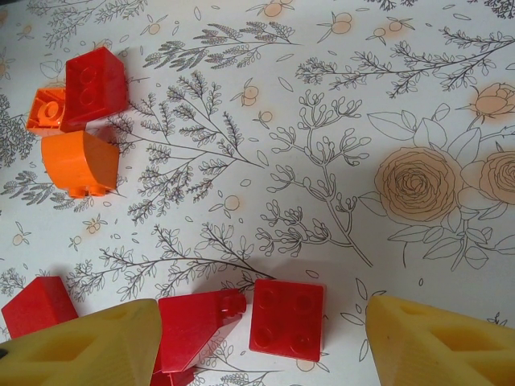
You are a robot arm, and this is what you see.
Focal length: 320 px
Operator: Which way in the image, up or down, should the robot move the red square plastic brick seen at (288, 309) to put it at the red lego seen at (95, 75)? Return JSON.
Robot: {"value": "up"}
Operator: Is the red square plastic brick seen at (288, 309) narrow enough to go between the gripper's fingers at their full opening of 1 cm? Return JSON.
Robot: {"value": false}
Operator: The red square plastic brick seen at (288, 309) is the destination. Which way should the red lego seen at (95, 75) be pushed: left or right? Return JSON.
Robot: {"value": "right"}
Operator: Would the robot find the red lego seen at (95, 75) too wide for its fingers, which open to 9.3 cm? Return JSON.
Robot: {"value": false}
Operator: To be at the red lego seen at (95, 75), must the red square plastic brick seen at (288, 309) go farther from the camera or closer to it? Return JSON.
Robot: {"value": "farther"}
